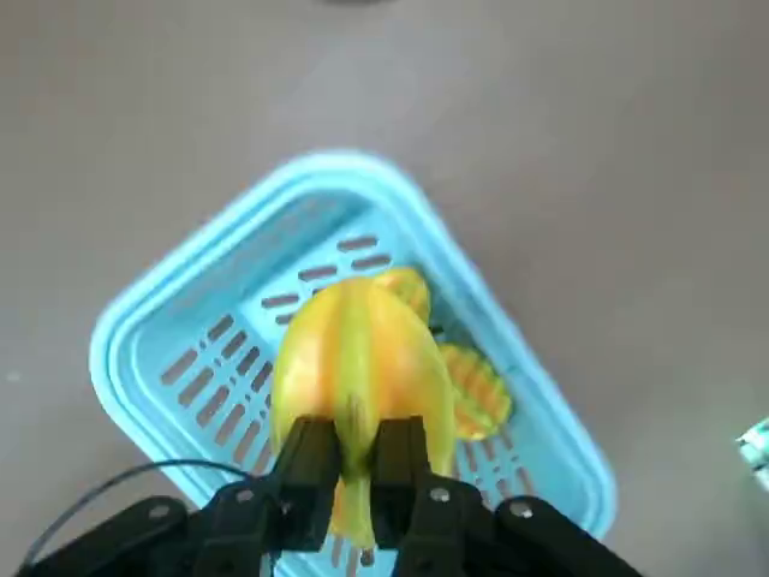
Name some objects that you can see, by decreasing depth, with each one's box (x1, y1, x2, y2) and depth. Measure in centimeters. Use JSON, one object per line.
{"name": "yellow green ridged fruit", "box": [439, 344, 513, 441], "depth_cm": 42.4}
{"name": "blue plastic basket", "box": [90, 151, 615, 576], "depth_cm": 35.3}

